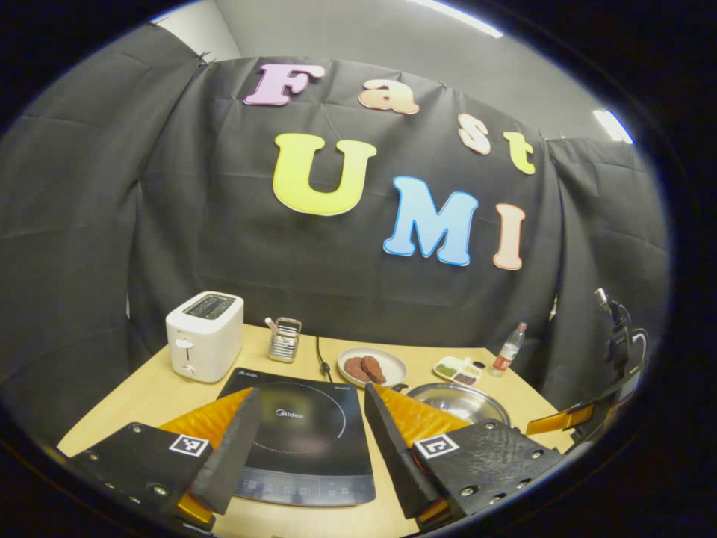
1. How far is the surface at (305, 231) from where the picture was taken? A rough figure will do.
79 cm.
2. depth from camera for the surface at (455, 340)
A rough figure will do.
99 cm.
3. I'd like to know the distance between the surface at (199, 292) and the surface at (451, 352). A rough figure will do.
106 cm.
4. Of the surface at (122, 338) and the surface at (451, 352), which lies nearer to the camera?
The surface at (122, 338).
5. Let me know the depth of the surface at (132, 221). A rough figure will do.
56 cm.
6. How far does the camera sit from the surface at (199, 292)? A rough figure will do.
73 cm.
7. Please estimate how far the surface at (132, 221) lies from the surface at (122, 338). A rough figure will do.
51 cm.
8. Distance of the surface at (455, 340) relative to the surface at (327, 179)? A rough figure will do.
93 cm.
